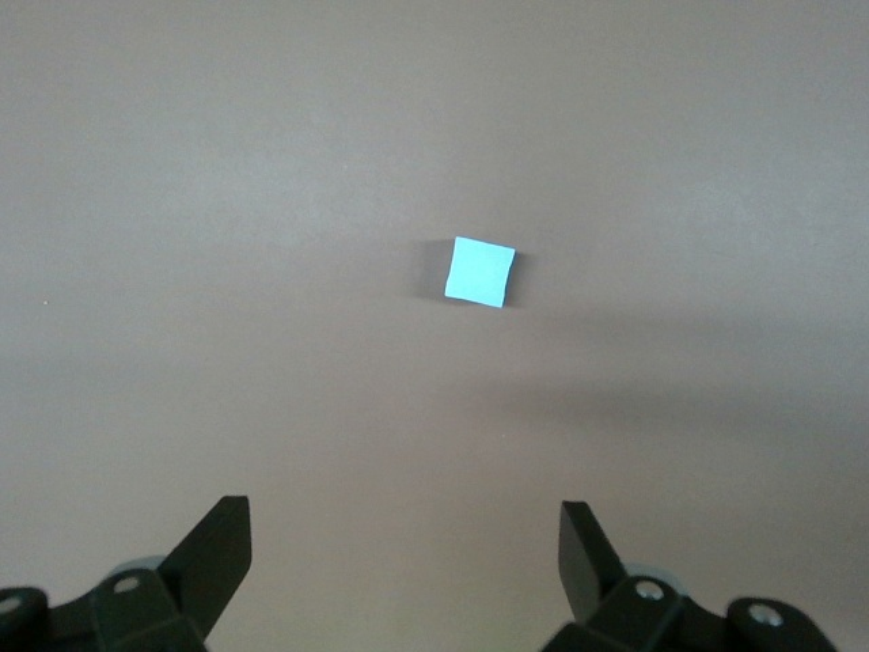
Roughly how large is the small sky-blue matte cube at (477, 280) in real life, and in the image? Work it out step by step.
Real size: about 5.9 cm
Endpoints: (473, 301), (486, 242)
Size in pixels = sqrt((486 - 473)^2 + (301 - 242)^2) = 60 px
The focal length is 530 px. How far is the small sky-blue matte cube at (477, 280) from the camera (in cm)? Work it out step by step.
Distance from the camera = focal length * real size / size in pixels = 530 * 5.9 / 60 = 52.1 cm
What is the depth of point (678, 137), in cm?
55.4
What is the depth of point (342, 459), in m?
0.62
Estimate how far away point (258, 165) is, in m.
0.57
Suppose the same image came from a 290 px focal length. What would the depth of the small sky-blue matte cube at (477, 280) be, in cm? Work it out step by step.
Distance from the camera = focal length * real size / size in pixels = 290 * 5.9 / 60 = 28.5 cm
